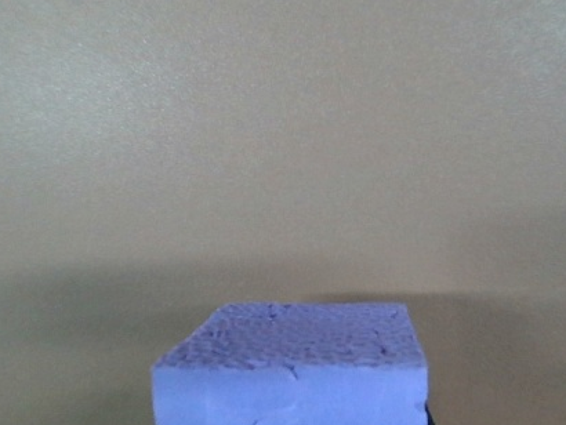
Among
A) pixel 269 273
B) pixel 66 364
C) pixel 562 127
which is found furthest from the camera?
pixel 66 364

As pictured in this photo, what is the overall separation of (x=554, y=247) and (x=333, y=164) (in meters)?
0.09

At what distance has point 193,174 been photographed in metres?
0.22

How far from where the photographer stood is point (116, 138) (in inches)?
8.85

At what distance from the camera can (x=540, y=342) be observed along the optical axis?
0.20 meters

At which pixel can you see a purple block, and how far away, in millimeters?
[289,407], 114 millimeters

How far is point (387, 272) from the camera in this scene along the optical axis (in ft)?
0.68

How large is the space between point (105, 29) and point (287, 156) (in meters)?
0.09

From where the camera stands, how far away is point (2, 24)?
23.0 centimetres

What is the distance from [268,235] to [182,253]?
0.121 ft

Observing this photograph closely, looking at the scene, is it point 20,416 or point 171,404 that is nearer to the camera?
point 171,404

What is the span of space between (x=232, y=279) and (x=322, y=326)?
0.08 metres

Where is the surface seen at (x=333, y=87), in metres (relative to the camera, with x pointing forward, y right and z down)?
(0.204, 0.019, -0.048)

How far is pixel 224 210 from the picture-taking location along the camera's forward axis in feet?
0.72

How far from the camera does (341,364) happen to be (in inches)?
4.47

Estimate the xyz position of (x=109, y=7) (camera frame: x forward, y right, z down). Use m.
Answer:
(0.219, -0.067, -0.081)

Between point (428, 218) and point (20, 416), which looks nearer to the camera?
point (428, 218)

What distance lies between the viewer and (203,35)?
212 mm
